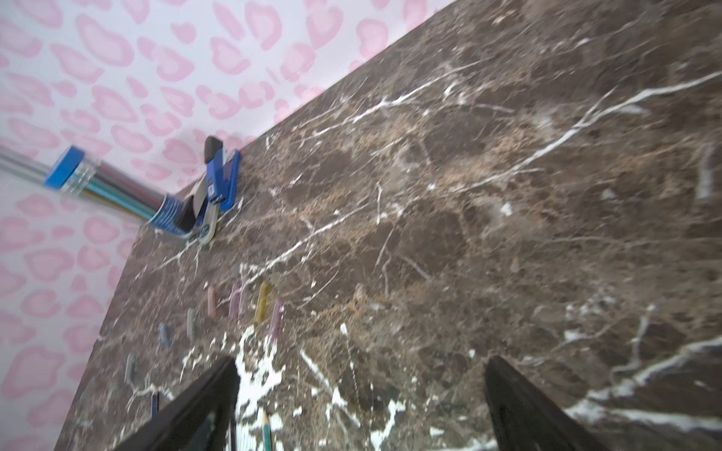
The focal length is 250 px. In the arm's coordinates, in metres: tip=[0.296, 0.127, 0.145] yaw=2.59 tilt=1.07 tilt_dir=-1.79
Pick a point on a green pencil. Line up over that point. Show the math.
Green pencil: pixel (266, 429)
Spot straight below the gripper: (449, 376)
Gap right in the picture ≈ -0.188 m
Gap up in the picture ≈ -0.043 m
Picture right, in the arm's axes = (cos(yaw), sin(yaw)) = (cos(2.59), sin(2.59)) = (-0.852, 0.524)
Picture up, in the arm's axes = (-sin(yaw), cos(yaw)) = (-0.524, -0.852)
Move = gap right · picture right + gap up · picture up = -0.188 · (-0.852, 0.524) + (-0.043) · (-0.524, -0.852) = (0.183, -0.062) m
New position = tip + move = (0.296, 0.127) + (0.183, -0.062) = (0.479, 0.065) m
Length of the move = √(0.183² + (-0.062)²) = 0.193 m
Lined up already (within 0.02 m)? 0.193 ≥ 0.02, so no
